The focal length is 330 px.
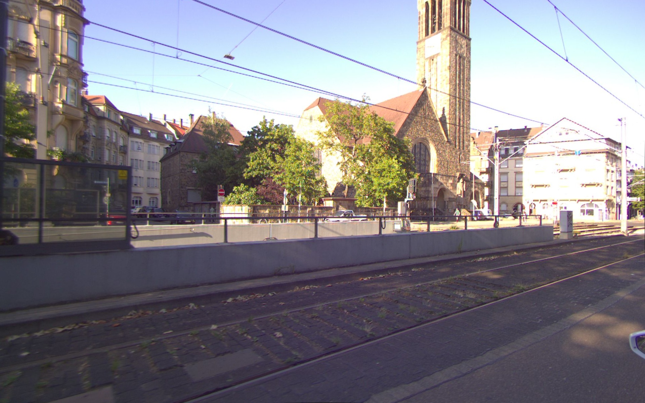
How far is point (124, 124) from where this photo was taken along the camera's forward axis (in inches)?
2682

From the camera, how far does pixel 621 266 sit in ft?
26.0

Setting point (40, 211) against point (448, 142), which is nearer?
point (40, 211)

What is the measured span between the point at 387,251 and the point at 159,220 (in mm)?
8943

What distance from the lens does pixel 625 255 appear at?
976 centimetres

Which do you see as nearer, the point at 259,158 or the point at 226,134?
the point at 259,158

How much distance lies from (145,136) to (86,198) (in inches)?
3032

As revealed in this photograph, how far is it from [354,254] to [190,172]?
149 ft

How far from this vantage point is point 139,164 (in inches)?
2782

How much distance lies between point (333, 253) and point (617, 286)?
526 centimetres

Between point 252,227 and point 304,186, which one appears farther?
point 304,186

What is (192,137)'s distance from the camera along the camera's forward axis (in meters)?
49.9

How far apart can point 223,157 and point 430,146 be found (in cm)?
3347

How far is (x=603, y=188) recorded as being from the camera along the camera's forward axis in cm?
7956

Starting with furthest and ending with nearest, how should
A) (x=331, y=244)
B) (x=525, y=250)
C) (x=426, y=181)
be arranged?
(x=426, y=181)
(x=525, y=250)
(x=331, y=244)

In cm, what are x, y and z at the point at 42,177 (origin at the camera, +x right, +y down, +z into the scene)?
(-372, -33, 435)

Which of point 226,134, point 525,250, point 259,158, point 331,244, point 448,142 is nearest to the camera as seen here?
point 331,244

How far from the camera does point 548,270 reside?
290 inches

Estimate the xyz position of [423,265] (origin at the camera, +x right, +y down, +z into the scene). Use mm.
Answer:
(2338, 1410, 7852)

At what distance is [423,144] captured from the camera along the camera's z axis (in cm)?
5516

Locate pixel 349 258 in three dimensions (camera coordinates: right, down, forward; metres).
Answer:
(0.57, 1.19, 7.59)

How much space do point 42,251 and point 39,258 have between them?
0.10 meters

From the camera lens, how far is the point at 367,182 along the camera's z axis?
1516 inches
